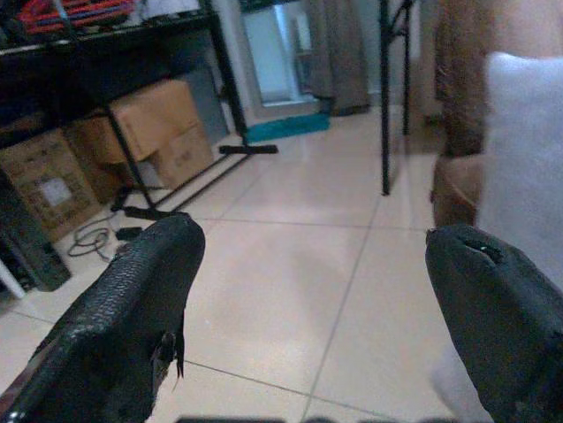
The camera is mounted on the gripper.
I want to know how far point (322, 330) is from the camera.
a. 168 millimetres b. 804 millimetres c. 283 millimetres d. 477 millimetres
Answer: b
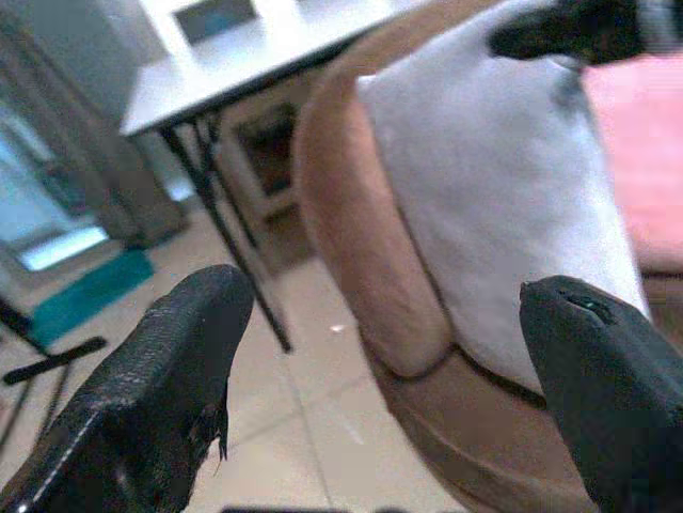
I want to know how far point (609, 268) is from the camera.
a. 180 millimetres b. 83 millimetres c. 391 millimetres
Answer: c
